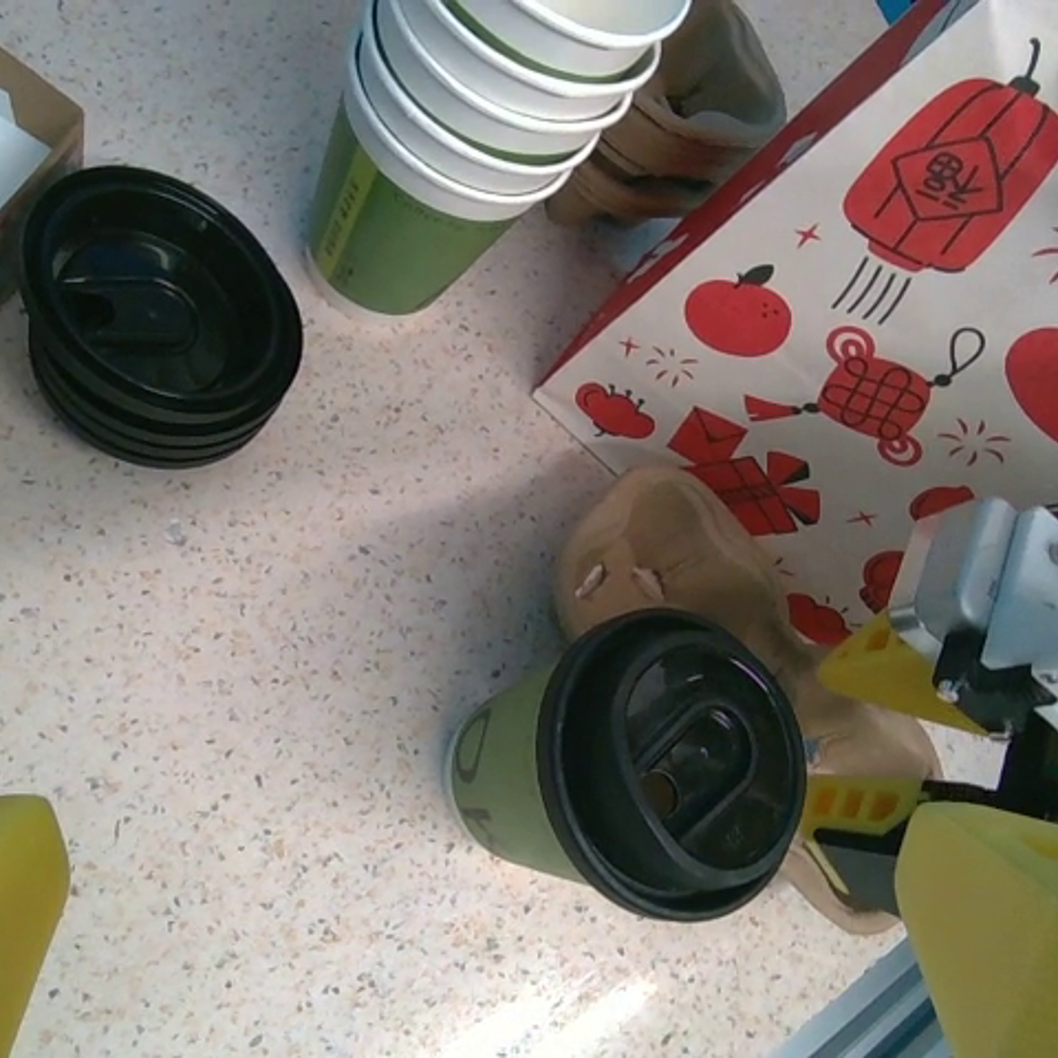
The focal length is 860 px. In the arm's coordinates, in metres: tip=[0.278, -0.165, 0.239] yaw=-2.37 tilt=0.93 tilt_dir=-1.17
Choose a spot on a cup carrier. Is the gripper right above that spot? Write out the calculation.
Cup carrier: at (677, 532)
Going straight down, the gripper lands at: (183, 853)
Gap right in the image ≈ 0.191 m
Gap up in the image ≈ 0.136 m
Image right, in the arm's axes = (cos(yaw), sin(yaw)) = (cos(-2.37), sin(-2.37)) = (-0.717, -0.697)
Image up, in the arm's axes = (-sin(yaw), cos(yaw)) = (0.697, -0.717)
Move = gap right × image right + gap up × image up = 0.191 × (-0.717, -0.697) + 0.136 × (0.697, -0.717) = (-0.042, -0.231) m
Goal = tip + move = (0.278, -0.165) + (-0.042, -0.231) = (0.236, -0.396) m
Length of the move = √((-0.042)² + (-0.231)²) = 0.235 m
Lined up (within 0.02 m)? 0.235 ≥ 0.02, so no
